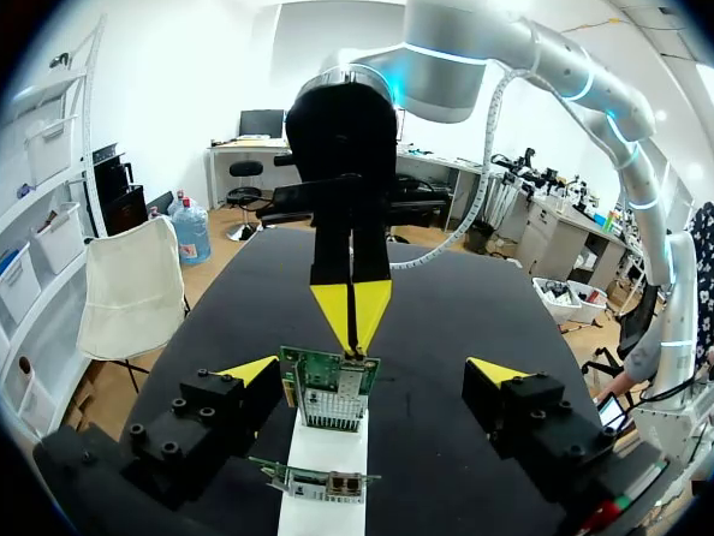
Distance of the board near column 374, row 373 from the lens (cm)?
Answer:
16
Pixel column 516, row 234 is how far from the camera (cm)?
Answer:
213
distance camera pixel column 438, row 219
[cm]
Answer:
265
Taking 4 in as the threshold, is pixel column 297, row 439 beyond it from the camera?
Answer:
Yes
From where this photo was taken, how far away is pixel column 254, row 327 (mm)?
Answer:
350
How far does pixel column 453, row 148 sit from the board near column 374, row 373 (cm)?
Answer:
284
